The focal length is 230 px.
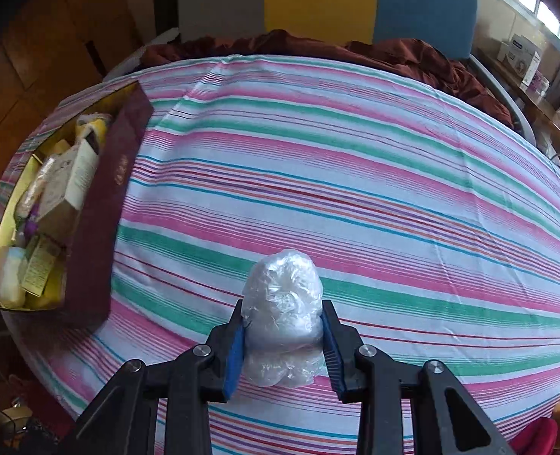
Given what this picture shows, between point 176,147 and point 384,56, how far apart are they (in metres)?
0.443

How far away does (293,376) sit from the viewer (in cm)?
9.9

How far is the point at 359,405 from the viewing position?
111mm

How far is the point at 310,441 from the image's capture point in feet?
0.331

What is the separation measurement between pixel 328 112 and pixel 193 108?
6.43 inches

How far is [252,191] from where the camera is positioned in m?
0.185

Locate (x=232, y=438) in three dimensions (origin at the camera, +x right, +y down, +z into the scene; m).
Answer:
(-0.032, 0.135, 0.103)

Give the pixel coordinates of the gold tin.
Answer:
(7, 221)

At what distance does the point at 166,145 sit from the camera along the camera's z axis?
0.734ft

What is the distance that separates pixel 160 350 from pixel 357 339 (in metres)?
0.131

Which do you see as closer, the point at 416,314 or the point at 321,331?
the point at 321,331

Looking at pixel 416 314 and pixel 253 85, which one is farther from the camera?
pixel 253 85

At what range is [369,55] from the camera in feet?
1.219

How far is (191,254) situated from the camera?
6.39 inches

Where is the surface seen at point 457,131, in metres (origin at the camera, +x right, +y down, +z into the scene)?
(0.234, -0.133, 0.227)

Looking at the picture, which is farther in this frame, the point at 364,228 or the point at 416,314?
the point at 364,228

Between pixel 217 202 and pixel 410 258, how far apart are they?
155mm

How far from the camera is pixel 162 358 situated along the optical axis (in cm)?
12.8
